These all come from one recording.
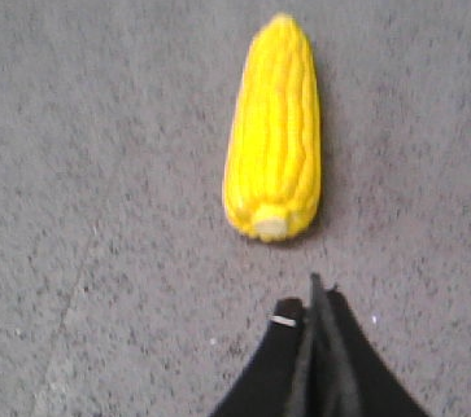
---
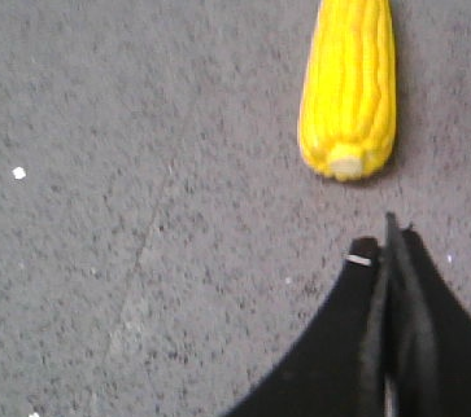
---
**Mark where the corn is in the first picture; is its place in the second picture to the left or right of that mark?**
right

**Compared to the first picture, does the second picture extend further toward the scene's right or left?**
left

